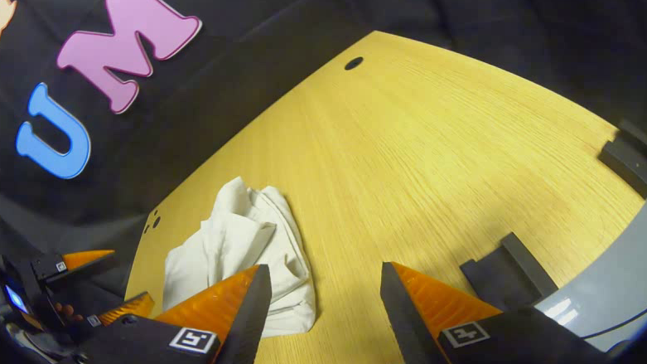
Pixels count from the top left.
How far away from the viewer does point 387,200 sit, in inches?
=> 11
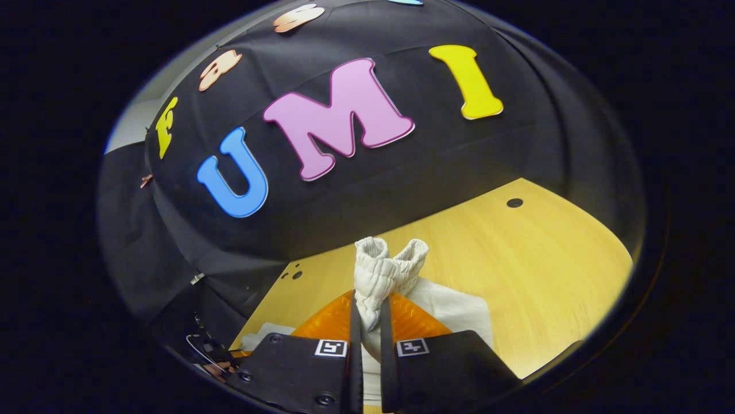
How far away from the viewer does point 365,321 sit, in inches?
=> 4
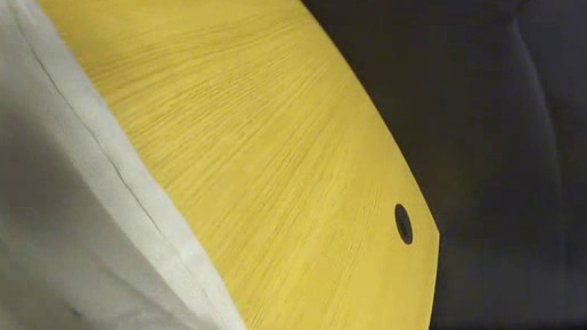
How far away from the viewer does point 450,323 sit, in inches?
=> 22
